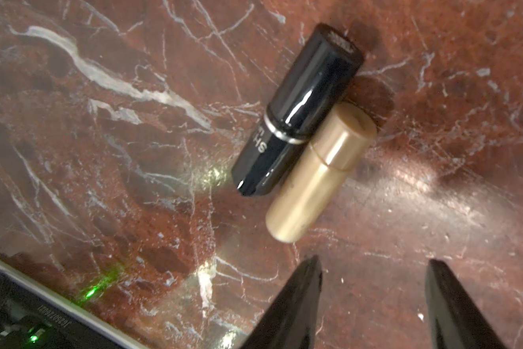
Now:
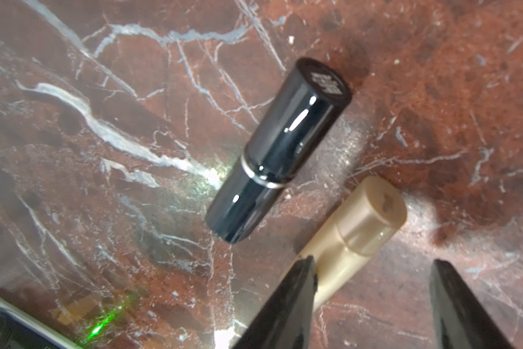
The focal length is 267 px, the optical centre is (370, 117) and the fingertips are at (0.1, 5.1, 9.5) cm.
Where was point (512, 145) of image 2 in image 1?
[450, 48]
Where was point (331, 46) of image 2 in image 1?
out of view
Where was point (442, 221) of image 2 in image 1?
[395, 131]
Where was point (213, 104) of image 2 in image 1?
[188, 32]
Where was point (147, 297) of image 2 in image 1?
[135, 242]
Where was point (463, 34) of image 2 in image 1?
out of view
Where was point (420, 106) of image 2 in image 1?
[368, 16]
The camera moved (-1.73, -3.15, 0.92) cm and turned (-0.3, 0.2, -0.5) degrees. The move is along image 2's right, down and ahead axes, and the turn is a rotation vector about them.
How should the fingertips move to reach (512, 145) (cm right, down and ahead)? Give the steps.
Same point in image 1: (450, 48)
Lens distortion: small
Corrected for the turn = (450, 48) rotated by (0.3, -0.2, 0.5) degrees = (450, 47)
Parallax in y = 47 − 145 = -98 px
Pixels from centre = 47 − 117 = -70 px
Depth = (focal length × move down − pixels from centre × move ahead) ÷ parallax = (267 × (-3.15) − (-70) × 0.92) ÷ (-98) = (-841.05 − (-64.4)) ÷ (-98) = -776.65 ÷ (-98) = 7.9 cm
Right of the camera = (x − centre x) × depth ÷ focal length = (512 − 370) × 7.9 ÷ 267 = 4.2 cm
Down from the camera = (y − centre y) × depth ÷ focal length = (145 − 117) × 7.9 ÷ 267 = 0.8 cm
Offset = (right, down, depth) − fingertips = (4.2, 0.8, 7.9) − (0.1, 5.1, 9.5) = (4.1, -4.3, -1.6) cm
Is that point where the fingertips would close? no
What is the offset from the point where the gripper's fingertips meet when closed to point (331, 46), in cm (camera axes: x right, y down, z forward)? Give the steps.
Same point in image 1: out of view, so can't triangulate
Depth by eye ≈ 8.9 cm
Right of the camera ≈ -1.3 cm
Down from the camera ≈ -2.2 cm
Offset = (right, down, depth) − fingertips = (-1.3, -2.2, 8.9) − (0.1, 5.1, 9.5) = (-1.4, -7.3, -0.6) cm
Is that point where the fingertips would close? no
